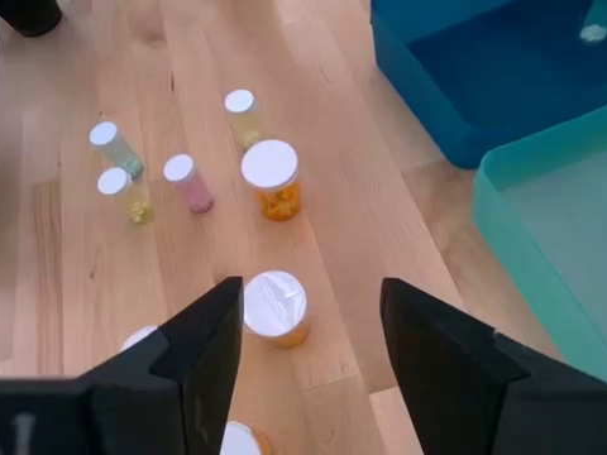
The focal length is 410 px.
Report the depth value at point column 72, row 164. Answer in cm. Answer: Looks like 42.8 centimeters.
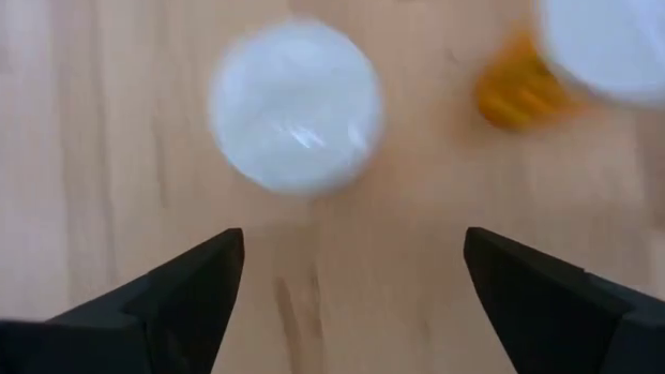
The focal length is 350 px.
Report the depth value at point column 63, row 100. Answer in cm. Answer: Looks like 17.1 centimeters.
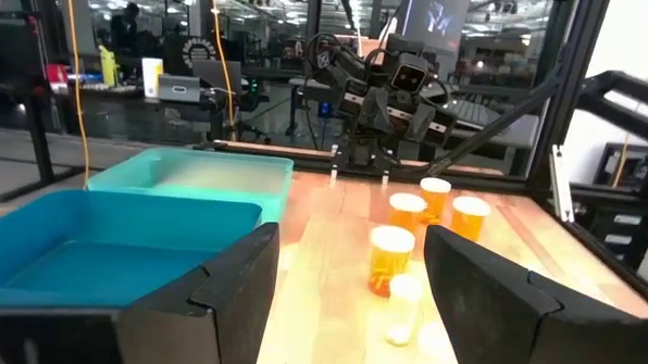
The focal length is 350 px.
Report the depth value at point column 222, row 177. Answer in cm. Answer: Looks like 59.8 centimeters.
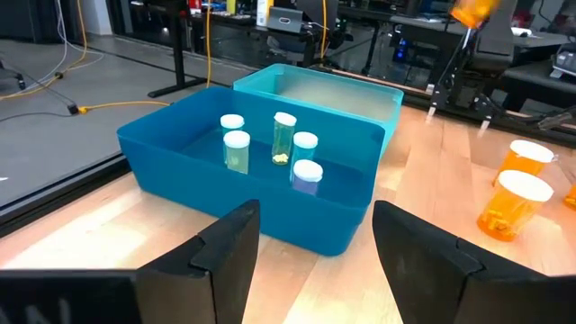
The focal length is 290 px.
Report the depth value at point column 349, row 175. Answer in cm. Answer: Looks like 38.9 centimeters.
